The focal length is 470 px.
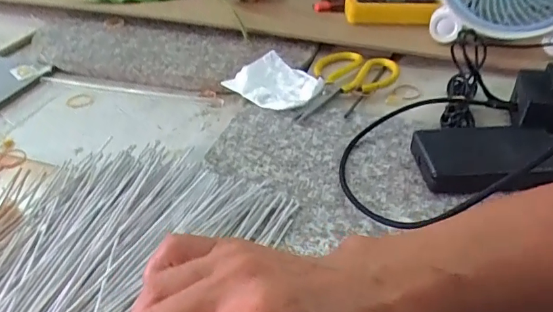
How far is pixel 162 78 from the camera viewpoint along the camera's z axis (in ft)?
2.070

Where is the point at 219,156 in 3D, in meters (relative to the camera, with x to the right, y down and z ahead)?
(-0.059, 0.001, 0.482)

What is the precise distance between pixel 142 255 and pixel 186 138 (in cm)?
22.9

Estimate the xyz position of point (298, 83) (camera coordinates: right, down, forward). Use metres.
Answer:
(0.028, -0.091, 0.595)

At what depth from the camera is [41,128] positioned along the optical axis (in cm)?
56.8

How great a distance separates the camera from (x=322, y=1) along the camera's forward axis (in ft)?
2.594

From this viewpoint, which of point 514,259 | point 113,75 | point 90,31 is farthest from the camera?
point 90,31

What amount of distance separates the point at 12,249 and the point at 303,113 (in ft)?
1.026

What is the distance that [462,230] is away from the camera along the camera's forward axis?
284mm

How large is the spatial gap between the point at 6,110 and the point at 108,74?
13.6 centimetres

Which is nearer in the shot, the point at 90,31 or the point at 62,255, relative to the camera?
the point at 62,255

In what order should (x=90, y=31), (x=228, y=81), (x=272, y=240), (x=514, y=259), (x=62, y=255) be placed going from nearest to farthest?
1. (x=514, y=259)
2. (x=62, y=255)
3. (x=272, y=240)
4. (x=228, y=81)
5. (x=90, y=31)

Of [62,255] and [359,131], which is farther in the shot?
[359,131]

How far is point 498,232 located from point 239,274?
0.526ft

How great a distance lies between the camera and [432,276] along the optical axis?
258mm

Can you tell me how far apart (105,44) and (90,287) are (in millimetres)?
488

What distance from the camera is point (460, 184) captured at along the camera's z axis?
1.369 feet

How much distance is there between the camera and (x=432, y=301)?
0.256 m

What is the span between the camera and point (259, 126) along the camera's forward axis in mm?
525

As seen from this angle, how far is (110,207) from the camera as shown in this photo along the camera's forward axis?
389mm

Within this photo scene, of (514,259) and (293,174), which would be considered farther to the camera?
(293,174)

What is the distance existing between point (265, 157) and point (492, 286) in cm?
26.3

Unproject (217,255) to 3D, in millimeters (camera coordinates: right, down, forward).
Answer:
(-31, 51, 243)
